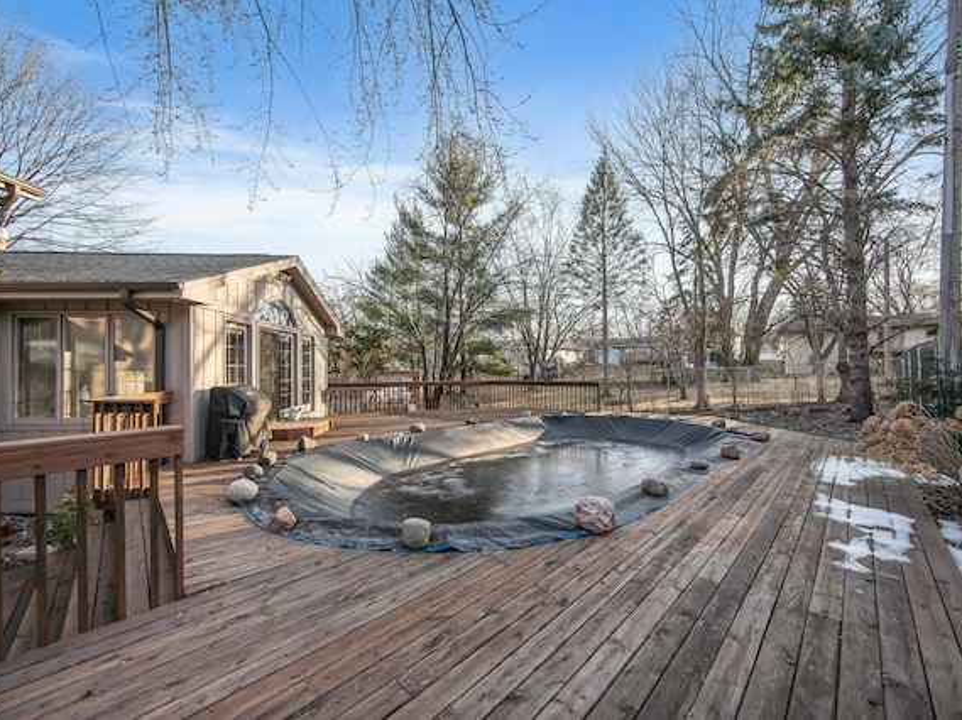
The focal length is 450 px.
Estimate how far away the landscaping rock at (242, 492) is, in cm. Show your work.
Edges: (225, 490), (259, 490)
Real size ≈ 26.6 cm
Size in pixels = 259 − 225 = 34 px
Distance from the camera = focal length × real size ÷ size in pixels = 450 × 26.6 ÷ 34 = 352.1 cm
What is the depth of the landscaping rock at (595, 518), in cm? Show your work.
Edges: (573, 515), (616, 515)
Real size ≈ 27.4 cm
Size in pixels = 616 − 573 = 43 px
Distance from the camera = focal length × real size ÷ size in pixels = 450 × 27.4 ÷ 43 = 286.7 cm
